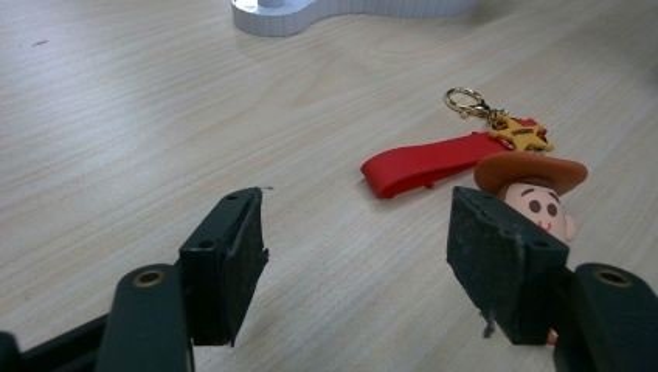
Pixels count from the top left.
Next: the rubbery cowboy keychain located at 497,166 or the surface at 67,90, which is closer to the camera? The rubbery cowboy keychain located at 497,166
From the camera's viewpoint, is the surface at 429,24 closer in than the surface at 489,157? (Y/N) N
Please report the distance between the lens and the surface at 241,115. 0.186 m
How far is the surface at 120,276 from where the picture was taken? 0.123 m
